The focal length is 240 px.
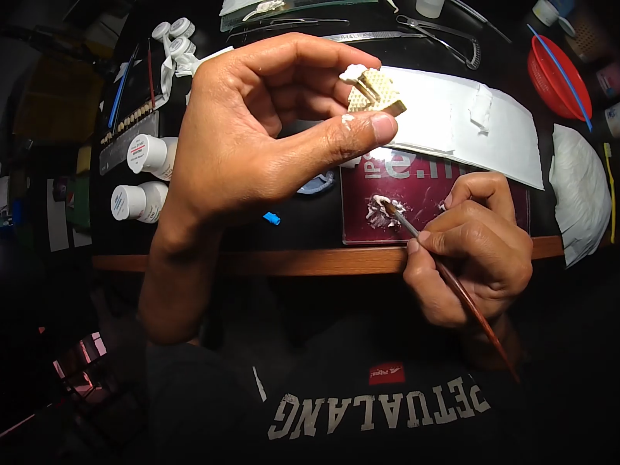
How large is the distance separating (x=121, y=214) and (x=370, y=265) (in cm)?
24.7

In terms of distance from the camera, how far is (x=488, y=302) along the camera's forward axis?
115 mm

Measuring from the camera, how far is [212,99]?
88mm

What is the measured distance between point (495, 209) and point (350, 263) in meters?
0.130

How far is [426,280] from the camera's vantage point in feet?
0.452

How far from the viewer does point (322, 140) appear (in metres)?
0.091

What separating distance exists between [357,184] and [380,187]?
0.020 metres

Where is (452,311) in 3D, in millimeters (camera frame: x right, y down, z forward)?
(96, 51, 132)

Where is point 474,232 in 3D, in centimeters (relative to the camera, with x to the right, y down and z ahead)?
(9.2, -0.1, 11.0)

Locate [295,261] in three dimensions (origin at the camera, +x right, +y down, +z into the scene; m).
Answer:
(-0.013, 0.027, 0.216)

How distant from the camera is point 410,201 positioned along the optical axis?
0.186m

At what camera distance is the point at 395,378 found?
0.250 meters

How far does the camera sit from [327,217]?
0.209 m

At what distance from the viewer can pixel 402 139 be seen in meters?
0.175

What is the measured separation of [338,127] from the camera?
3.62 inches
